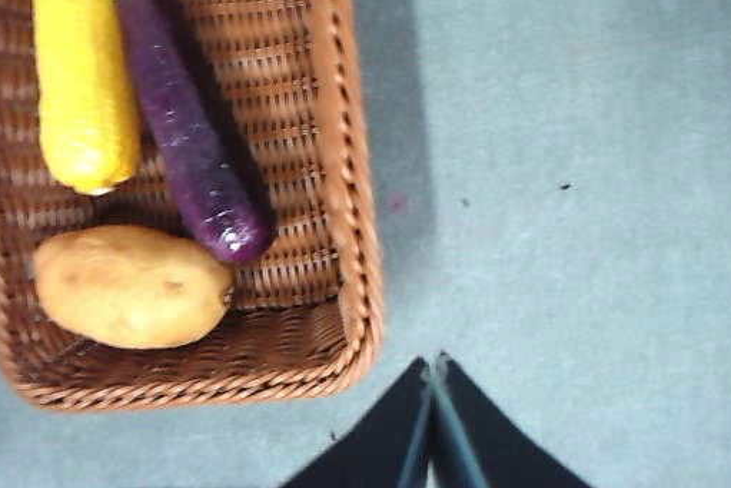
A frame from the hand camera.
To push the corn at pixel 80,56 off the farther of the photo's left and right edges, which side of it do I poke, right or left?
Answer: Left
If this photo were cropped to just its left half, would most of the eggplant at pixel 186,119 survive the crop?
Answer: Yes
